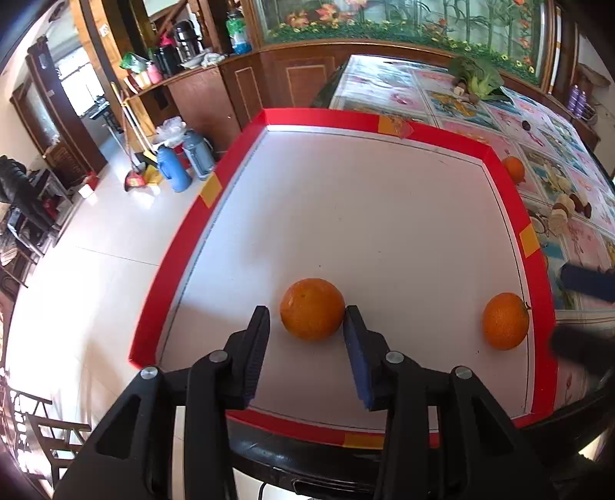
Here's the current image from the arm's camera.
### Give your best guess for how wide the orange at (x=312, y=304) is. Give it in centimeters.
3.1 cm

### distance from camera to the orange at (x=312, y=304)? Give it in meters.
0.105 m

